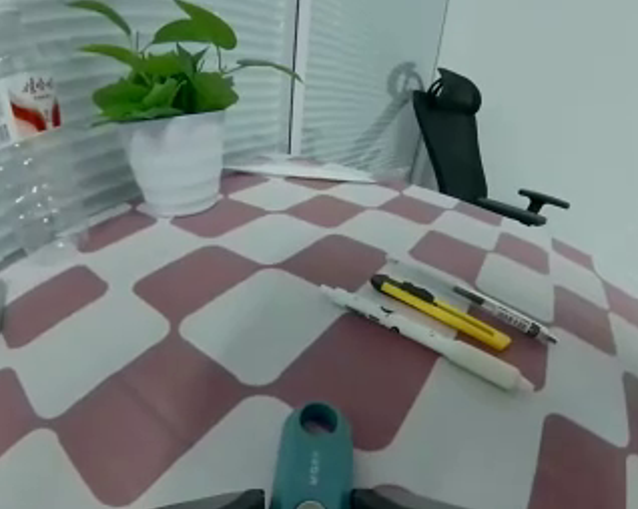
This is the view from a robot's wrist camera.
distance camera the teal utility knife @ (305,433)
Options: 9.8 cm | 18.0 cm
9.8 cm
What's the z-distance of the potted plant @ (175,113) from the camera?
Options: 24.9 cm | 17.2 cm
24.9 cm
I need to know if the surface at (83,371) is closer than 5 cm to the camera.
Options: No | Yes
No
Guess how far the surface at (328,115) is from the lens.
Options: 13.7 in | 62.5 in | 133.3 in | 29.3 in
29.3 in
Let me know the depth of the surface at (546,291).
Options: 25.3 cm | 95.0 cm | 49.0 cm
25.3 cm
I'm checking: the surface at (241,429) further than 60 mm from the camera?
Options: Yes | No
Yes
